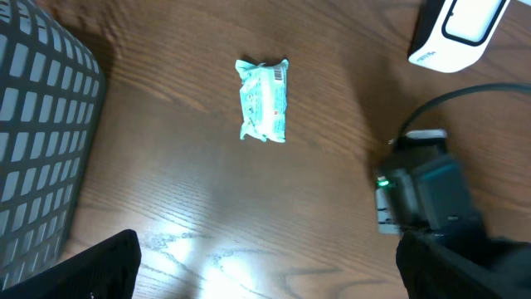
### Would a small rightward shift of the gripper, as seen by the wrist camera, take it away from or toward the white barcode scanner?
toward

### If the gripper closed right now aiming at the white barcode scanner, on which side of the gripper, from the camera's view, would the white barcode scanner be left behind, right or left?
right

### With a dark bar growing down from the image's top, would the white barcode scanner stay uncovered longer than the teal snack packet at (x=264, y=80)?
no

